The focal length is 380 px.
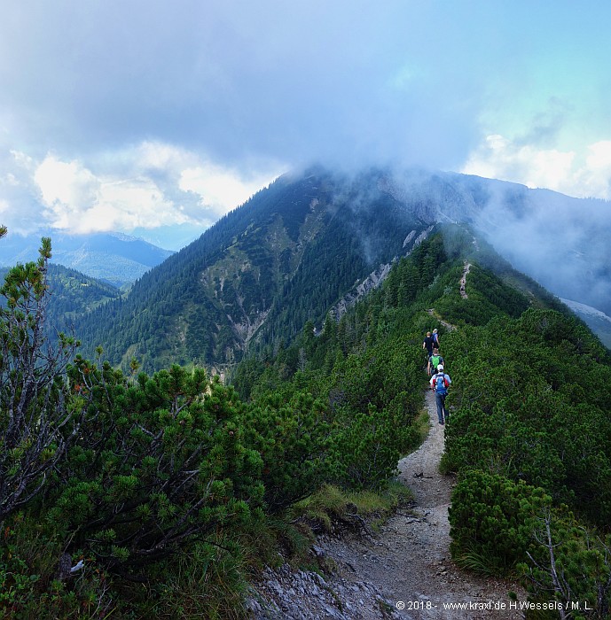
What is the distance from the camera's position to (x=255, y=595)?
13.4 feet

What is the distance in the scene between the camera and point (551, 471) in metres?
9.15

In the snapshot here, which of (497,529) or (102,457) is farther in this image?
(497,529)

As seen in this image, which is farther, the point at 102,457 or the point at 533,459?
the point at 533,459

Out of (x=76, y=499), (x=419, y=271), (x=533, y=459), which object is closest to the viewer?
(x=76, y=499)

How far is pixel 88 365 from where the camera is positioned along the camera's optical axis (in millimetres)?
4672

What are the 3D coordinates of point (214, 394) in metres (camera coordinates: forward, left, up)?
(4.36, 1.05, -0.97)

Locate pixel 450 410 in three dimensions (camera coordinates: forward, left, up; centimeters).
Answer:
(1452, -556, -385)

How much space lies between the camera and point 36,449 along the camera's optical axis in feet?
10.1

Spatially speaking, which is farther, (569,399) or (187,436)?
(569,399)

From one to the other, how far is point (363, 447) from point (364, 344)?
3566 centimetres

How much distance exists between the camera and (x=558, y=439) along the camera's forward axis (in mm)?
10156

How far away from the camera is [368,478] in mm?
9945

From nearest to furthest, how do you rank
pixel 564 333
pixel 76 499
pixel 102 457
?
1. pixel 76 499
2. pixel 102 457
3. pixel 564 333

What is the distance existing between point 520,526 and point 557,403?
8.99m

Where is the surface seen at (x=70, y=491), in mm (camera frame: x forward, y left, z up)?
(3307, 2045, -1578)

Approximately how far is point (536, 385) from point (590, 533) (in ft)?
28.9

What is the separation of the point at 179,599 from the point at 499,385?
44.4 ft

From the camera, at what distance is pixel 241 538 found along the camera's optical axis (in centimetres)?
479

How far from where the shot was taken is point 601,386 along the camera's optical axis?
1812 centimetres

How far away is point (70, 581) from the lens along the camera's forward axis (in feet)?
10.3

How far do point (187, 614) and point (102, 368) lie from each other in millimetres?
2901

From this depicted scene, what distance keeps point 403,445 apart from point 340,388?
515 cm
